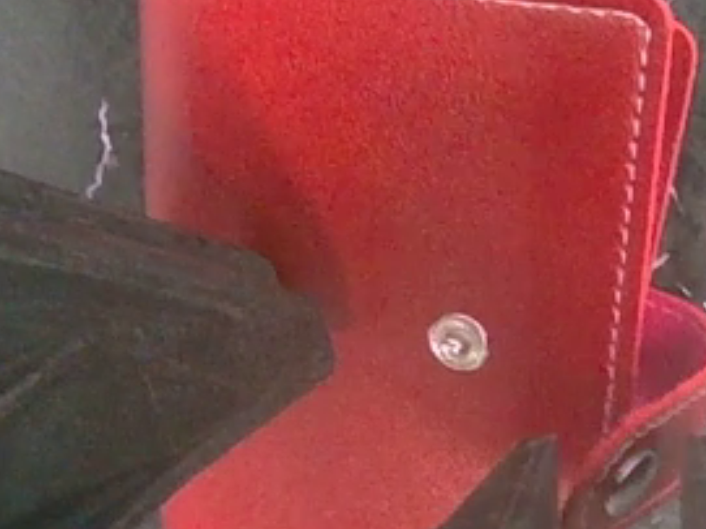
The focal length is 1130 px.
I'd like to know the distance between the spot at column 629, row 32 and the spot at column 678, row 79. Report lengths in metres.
roughly 0.021m
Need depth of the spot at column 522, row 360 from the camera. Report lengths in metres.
roughly 0.159m
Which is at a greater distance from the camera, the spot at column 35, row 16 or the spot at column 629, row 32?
the spot at column 35, row 16
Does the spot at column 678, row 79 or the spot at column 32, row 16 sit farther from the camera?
the spot at column 32, row 16
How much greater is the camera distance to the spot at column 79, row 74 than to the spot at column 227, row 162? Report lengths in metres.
roughly 0.025m
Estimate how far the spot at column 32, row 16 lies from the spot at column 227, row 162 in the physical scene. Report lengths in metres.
roughly 0.045m
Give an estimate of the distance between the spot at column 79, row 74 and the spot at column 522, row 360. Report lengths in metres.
roughly 0.082m
